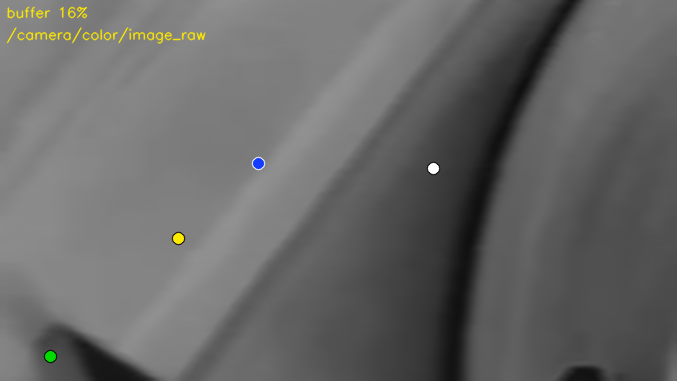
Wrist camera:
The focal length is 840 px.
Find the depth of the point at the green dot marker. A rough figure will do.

26 cm

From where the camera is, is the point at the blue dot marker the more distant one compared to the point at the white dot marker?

yes

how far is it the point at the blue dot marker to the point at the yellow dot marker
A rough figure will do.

4 cm

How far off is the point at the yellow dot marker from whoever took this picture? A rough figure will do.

29 cm

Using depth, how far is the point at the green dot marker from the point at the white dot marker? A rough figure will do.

16 cm

